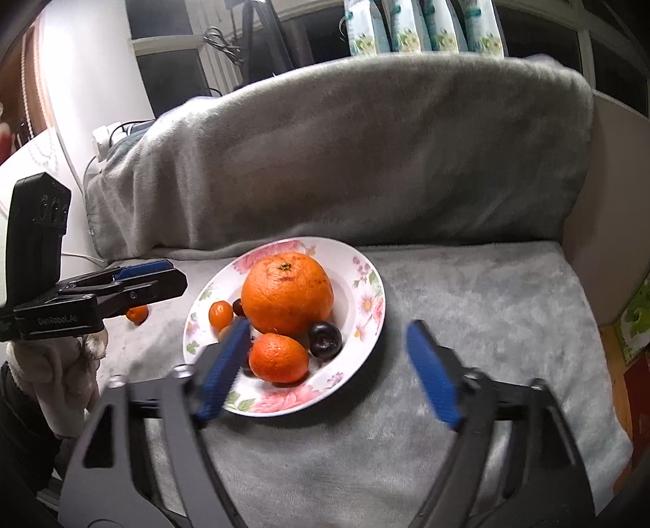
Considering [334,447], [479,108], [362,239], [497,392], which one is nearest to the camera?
[497,392]

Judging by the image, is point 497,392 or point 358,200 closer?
point 497,392

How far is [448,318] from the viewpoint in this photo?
0.589 ft

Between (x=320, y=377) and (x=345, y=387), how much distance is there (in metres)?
0.023

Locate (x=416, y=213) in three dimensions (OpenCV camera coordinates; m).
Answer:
(0.088, -0.042, 0.234)

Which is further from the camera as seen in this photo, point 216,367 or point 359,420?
point 359,420

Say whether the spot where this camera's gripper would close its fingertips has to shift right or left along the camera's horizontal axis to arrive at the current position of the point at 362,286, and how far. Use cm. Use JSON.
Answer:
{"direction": "right", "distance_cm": 2.8}

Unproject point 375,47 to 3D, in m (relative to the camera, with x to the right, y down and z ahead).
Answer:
(0.068, -0.292, 0.255)

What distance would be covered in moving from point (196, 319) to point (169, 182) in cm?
19.5

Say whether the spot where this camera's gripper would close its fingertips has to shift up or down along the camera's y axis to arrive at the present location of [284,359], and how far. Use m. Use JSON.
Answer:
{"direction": "down", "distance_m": 0.029}

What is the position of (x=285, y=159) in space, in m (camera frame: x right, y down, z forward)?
(-0.040, -0.093, 0.227)

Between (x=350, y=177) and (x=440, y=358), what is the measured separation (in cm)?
18.6

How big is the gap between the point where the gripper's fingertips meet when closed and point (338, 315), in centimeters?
7.3

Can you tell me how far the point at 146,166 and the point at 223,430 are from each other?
12.76 inches

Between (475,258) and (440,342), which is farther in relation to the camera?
(475,258)

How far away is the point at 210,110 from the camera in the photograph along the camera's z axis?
0.680 feet

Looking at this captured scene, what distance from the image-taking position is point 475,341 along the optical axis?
157 millimetres

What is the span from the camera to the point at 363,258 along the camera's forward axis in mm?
214

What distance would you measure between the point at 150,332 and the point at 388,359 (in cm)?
27.5

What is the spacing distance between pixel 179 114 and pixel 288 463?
1.173 feet

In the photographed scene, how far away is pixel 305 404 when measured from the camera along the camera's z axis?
0.128 m

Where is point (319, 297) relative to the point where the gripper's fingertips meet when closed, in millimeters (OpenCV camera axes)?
(-6, -7, 51)

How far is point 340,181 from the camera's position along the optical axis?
0.234 metres

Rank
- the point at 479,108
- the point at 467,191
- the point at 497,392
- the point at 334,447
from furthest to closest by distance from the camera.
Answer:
the point at 467,191
the point at 479,108
the point at 334,447
the point at 497,392

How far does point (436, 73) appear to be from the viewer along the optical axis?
5.69 inches

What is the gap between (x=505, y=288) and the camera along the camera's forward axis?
0.179m

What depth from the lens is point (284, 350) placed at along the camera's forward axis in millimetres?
150
